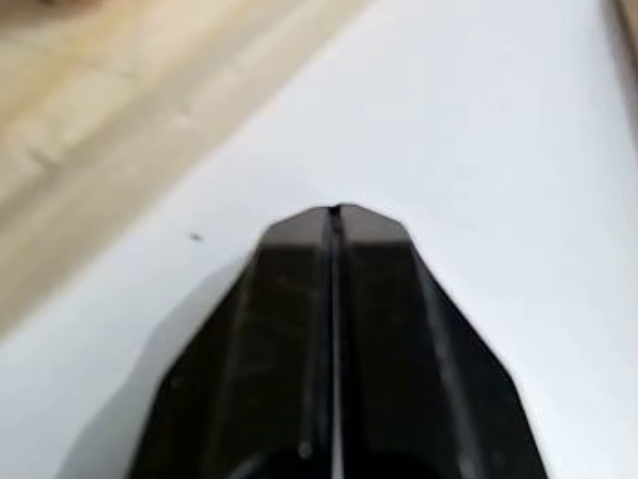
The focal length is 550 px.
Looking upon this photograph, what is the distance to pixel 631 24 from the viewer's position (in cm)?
17.0

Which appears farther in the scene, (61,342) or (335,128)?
(335,128)

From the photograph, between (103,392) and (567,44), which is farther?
(567,44)

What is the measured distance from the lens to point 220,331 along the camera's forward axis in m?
0.069

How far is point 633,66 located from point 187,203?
0.143m

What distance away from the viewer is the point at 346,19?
0.453ft

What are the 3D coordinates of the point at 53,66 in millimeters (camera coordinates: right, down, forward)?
(-41, -27, 84)

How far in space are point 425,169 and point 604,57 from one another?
0.084 m

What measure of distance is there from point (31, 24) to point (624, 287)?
125 millimetres

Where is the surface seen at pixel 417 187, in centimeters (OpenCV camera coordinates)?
(2.1, -1.1, 11.9)

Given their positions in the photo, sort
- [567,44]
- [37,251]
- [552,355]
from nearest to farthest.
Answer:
[37,251], [552,355], [567,44]

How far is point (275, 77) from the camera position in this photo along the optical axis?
12.0 cm

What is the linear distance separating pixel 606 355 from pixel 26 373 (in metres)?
0.103

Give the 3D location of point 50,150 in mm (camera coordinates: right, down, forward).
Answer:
(-38, -12, 77)

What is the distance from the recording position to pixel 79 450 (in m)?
0.081

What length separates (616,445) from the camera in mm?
102

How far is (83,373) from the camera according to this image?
8.5cm

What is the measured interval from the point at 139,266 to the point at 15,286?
0.064 feet

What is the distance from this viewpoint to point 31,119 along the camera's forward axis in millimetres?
78

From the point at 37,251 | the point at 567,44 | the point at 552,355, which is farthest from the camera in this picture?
the point at 567,44

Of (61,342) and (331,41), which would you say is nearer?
(61,342)

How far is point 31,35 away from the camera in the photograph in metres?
0.086

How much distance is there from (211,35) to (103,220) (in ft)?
0.122
